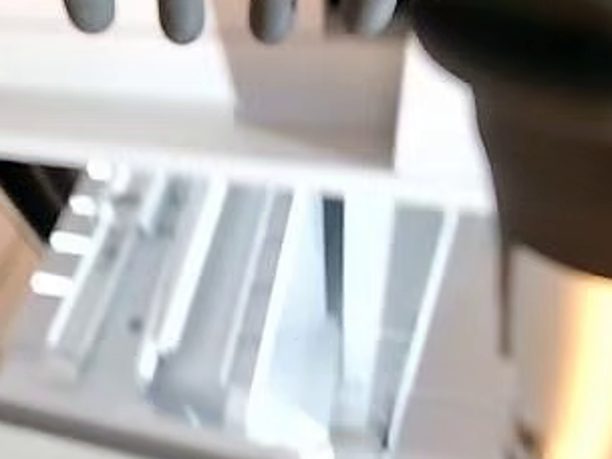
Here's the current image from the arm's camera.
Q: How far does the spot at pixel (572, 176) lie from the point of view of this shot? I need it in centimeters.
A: About 8.0 centimeters
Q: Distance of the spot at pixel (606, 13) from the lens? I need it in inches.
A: About 2.4 inches
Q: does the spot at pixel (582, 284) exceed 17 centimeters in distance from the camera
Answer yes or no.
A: No
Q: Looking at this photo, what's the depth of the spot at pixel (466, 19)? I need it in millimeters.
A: About 71 millimeters
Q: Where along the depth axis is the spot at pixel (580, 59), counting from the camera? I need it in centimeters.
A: About 6.6 centimeters
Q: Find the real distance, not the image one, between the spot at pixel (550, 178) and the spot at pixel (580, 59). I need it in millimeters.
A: About 21 millimeters
